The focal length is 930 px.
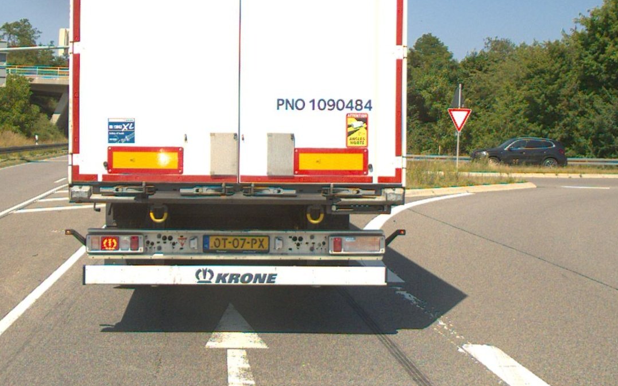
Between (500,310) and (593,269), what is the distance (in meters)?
3.67

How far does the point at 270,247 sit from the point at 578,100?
50914 mm

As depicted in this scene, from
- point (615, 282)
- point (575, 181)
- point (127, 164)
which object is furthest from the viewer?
point (575, 181)

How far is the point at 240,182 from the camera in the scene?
22.7 feet

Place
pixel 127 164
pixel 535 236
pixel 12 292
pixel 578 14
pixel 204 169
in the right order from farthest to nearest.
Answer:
pixel 578 14 > pixel 535 236 > pixel 12 292 > pixel 204 169 > pixel 127 164

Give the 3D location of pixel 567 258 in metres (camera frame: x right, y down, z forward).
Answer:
(3.42, 0.82, 12.69)

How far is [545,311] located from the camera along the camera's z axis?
868 cm

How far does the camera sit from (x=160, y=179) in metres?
6.90

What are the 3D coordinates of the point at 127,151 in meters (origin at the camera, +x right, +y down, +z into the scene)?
(-1.35, -0.29, 6.82)

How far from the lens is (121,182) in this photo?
687 cm

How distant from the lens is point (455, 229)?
631 inches

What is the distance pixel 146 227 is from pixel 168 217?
0.24m

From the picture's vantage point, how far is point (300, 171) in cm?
701

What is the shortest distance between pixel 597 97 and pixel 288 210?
48.9m

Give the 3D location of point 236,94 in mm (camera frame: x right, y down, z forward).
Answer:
(-564, -734, 7210)

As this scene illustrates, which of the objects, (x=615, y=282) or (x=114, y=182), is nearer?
(x=114, y=182)

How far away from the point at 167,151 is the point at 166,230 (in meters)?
2.16

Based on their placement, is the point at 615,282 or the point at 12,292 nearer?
the point at 12,292

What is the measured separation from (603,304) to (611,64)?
4730 cm

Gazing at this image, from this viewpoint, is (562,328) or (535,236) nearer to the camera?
(562,328)

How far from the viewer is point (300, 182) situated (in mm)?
6985

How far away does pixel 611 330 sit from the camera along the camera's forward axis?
788 centimetres

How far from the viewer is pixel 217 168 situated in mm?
7245
